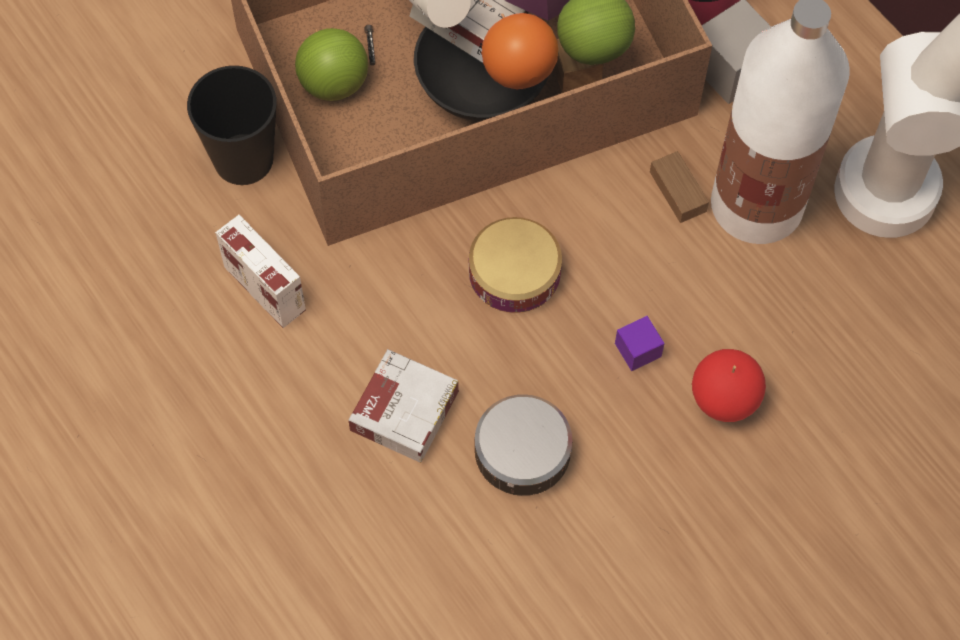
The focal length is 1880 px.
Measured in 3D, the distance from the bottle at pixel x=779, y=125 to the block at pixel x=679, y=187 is 0.2 m.
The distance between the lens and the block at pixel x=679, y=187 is 1.8 m.
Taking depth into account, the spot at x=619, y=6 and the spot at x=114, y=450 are 0.6 m apart.
